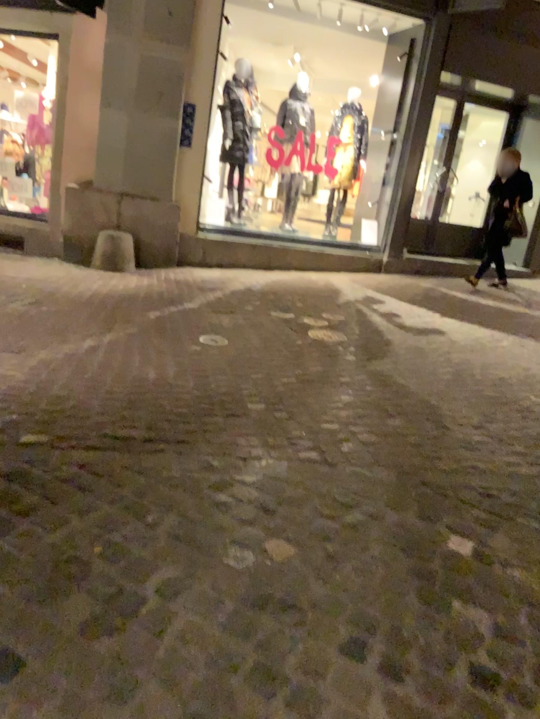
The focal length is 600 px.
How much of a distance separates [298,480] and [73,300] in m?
3.27

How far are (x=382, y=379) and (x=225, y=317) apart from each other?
1.64m

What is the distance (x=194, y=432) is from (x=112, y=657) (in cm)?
123

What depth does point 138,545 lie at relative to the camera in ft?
5.87

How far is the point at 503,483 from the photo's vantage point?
243cm

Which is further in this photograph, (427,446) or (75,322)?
(75,322)

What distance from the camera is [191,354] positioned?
148 inches

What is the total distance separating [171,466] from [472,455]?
4.38 ft

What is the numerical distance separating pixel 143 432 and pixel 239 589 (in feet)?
3.33

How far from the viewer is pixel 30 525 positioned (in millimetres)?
1828

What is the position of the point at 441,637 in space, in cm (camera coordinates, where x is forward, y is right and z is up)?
(158, 45, -75)

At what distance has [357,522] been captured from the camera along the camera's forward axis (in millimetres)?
2033

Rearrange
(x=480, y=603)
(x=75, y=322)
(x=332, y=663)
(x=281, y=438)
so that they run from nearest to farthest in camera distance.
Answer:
(x=332, y=663) → (x=480, y=603) → (x=281, y=438) → (x=75, y=322)

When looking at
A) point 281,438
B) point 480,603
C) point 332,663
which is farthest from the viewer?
point 281,438

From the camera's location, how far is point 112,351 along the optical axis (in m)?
3.66

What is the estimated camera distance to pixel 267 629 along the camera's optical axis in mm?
1548

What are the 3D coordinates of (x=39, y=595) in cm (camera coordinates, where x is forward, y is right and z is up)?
(157, -60, -64)

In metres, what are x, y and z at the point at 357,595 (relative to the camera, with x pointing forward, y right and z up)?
(1.70, 0.25, -0.69)

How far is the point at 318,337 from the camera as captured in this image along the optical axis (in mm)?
4492

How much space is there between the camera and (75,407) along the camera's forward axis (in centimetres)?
272

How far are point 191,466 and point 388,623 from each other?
954mm

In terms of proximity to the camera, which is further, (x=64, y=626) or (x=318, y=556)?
(x=318, y=556)

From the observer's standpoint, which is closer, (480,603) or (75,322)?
(480,603)
